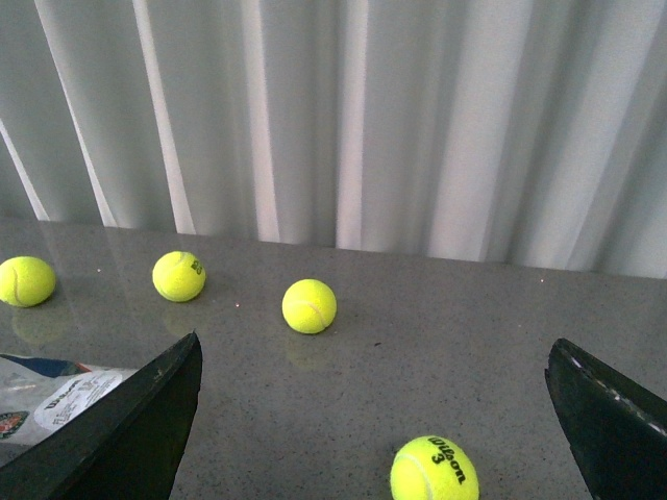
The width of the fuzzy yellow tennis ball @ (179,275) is 0.067 m.
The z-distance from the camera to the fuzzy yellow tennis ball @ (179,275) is 0.553 m.
